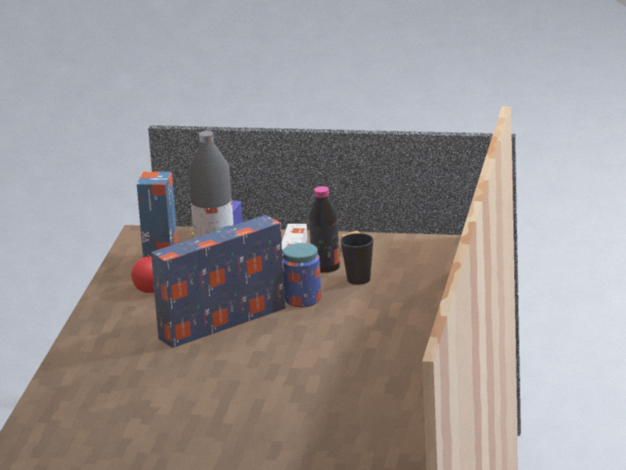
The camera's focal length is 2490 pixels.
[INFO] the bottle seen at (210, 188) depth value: 533cm.
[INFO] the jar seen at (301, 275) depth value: 520cm.
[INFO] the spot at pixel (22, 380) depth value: 646cm.
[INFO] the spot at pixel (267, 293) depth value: 520cm.
